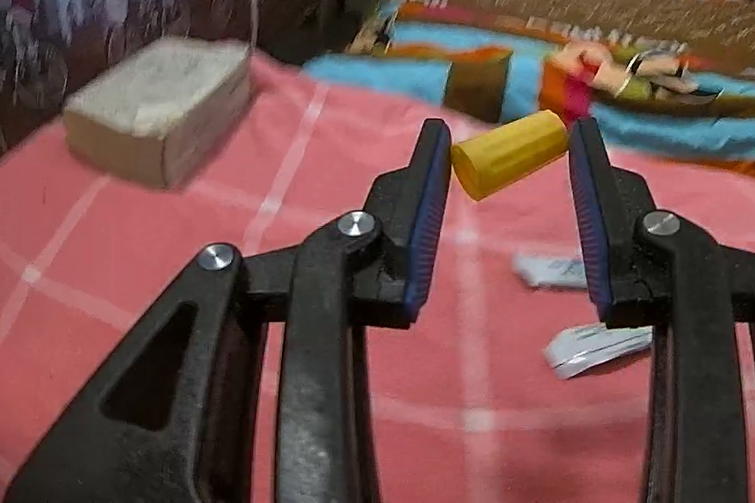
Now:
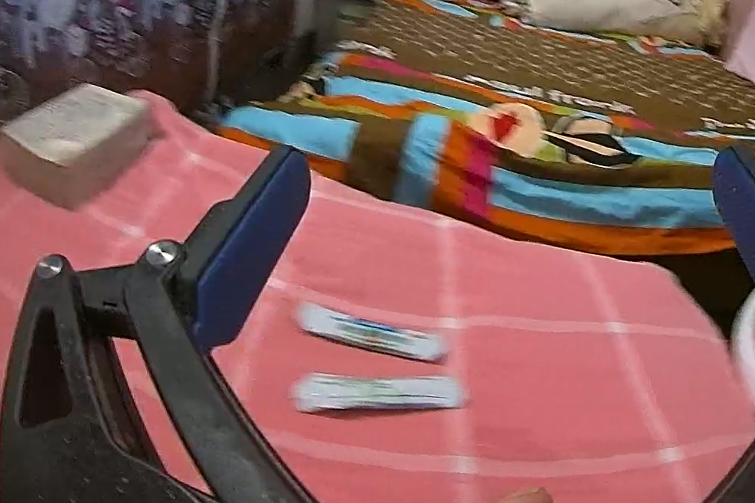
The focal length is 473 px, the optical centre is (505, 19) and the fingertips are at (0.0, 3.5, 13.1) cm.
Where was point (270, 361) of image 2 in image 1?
[507, 325]
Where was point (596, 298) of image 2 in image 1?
out of view
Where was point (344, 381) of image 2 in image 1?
[596, 331]
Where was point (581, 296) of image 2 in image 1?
[748, 210]
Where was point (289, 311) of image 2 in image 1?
[505, 264]
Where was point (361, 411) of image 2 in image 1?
[623, 359]
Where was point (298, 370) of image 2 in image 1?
[538, 329]
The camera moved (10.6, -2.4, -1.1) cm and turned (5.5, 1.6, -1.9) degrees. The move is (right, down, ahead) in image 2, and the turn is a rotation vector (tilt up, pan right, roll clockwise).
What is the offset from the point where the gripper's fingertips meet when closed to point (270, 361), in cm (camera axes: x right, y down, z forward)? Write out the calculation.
Match in image 1: (507, 325)
Lens distortion: too large to triangulate
Depth by eye ≈ 16.5 cm
Right of the camera ≈ -11.6 cm
Down from the camera ≈ 16.9 cm
Offset = (right, down, depth) - fingertips = (-11.6, 16.9, 16.5) - (0.0, 3.5, 13.1) = (-11.6, 13.4, 3.4) cm
If I closed now, would that point be between the fingertips? no
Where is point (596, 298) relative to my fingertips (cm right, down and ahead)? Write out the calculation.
Match in image 1: out of view, so can't triangulate
Depth by eye ≈ 27.7 cm
Right of the camera ≈ 6.2 cm
Down from the camera ≈ 19.1 cm
Offset = (right, down, depth) - fingertips = (6.2, 19.1, 27.7) - (0.0, 3.5, 13.1) = (6.2, 15.6, 14.6) cm
If I closed now, would that point be between the fingertips? no
